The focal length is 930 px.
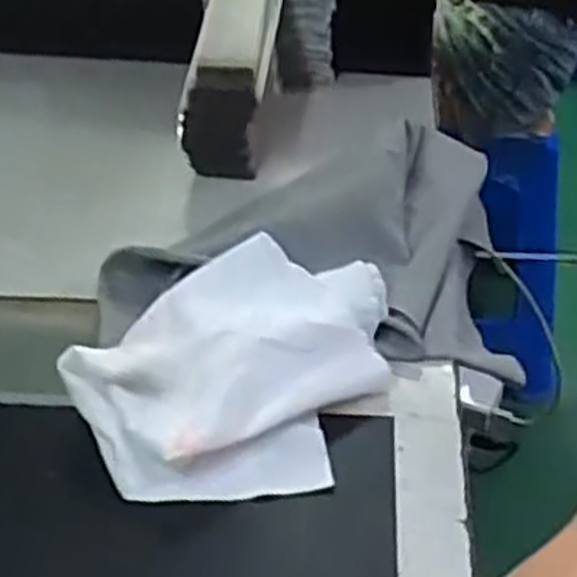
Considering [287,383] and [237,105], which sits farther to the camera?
[237,105]

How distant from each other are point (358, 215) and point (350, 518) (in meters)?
0.146

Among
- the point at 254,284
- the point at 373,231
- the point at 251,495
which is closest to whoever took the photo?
the point at 251,495

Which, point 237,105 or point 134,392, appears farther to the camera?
point 237,105

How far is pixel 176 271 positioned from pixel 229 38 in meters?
0.122

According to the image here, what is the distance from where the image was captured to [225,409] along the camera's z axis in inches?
12.78

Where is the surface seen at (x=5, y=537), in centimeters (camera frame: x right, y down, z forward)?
(-9.3, 8.2, 31.3)

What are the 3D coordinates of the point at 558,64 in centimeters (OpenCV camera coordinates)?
(36.5, -30.2, 124.6)

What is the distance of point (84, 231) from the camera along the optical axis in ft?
1.552

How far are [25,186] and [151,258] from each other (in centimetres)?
13.8

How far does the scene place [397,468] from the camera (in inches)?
13.05

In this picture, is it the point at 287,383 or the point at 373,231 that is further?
the point at 373,231

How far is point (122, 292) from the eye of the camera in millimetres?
405

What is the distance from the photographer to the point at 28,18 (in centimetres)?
57.4

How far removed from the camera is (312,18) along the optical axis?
1.716 ft

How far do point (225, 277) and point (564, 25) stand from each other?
999mm

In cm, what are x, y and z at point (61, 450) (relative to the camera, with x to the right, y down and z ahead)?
(-8.0, 5.7, 33.3)

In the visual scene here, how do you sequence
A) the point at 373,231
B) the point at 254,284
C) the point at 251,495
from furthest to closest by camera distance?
the point at 373,231 > the point at 254,284 > the point at 251,495

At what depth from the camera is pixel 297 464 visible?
1.076ft

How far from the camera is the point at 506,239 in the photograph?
1.426 meters

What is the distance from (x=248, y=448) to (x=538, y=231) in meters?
1.215

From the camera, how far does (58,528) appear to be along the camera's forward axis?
1.028ft

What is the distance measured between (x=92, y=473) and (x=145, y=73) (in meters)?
0.321
